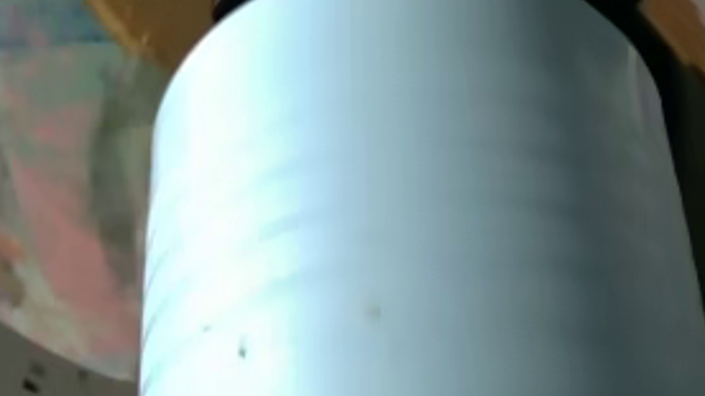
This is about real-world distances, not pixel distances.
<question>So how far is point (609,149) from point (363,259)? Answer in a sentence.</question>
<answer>The vector from point (609,149) to point (363,259) has a length of 1.2 in.</answer>
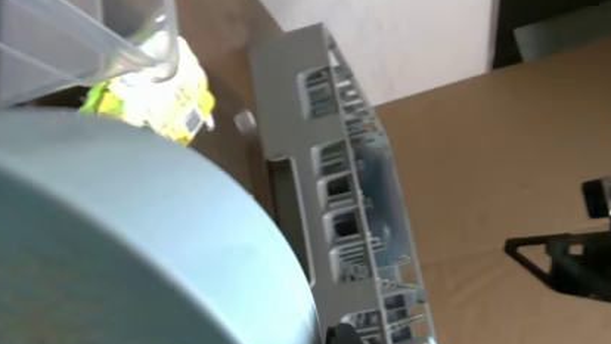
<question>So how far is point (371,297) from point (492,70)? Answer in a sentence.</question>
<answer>The vector from point (371,297) to point (492,70) has a length of 33.7 in.</answer>
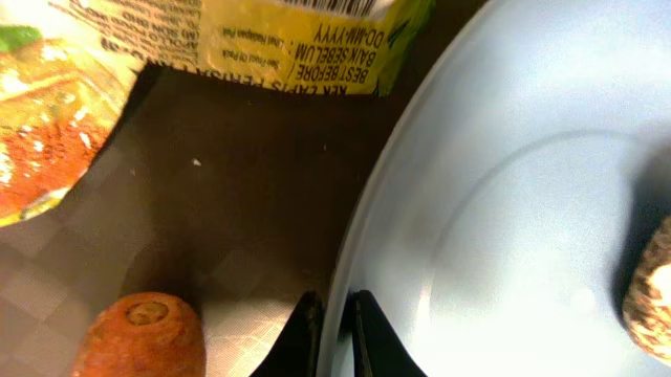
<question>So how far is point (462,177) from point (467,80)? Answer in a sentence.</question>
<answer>The vector from point (462,177) to point (467,80) has a length of 1.1 in.</answer>
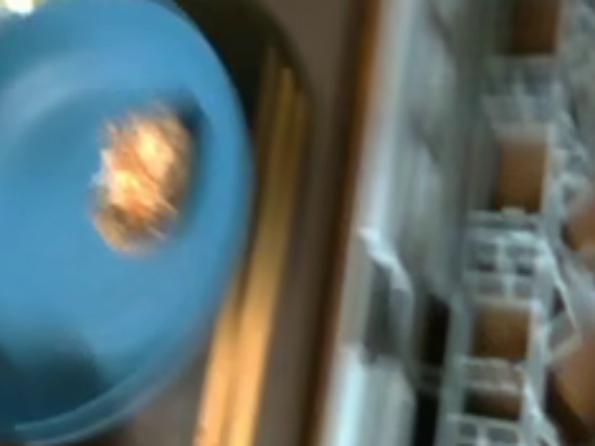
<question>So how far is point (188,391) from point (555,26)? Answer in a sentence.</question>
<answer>The vector from point (188,391) to point (555,26) has a length of 8.3 in.</answer>
